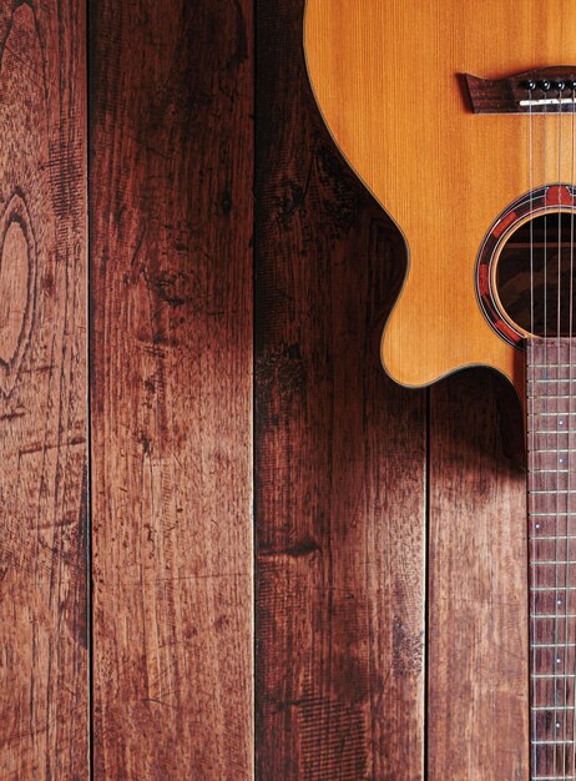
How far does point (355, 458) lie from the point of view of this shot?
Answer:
111.5 centimetres
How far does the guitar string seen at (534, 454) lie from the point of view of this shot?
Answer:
99.7 centimetres
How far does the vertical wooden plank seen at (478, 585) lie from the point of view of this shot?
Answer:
111.8 centimetres
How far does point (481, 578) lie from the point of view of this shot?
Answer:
111.8 centimetres
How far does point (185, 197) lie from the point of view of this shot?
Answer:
109.6 centimetres
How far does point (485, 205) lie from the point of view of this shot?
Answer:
99.0 centimetres
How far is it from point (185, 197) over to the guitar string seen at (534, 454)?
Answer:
36.0 centimetres
